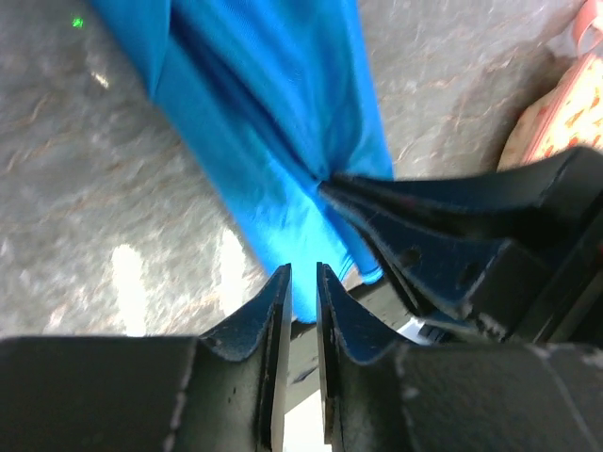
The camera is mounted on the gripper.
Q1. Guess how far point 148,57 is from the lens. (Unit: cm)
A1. That's 10.8 cm.

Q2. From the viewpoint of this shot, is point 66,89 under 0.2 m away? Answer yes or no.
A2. yes

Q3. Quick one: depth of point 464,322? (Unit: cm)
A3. Estimated at 9.8 cm.

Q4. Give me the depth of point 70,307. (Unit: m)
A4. 0.139 m from the camera.

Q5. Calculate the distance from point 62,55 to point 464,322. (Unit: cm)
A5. 12.9 cm

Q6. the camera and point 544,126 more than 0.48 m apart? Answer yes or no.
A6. no

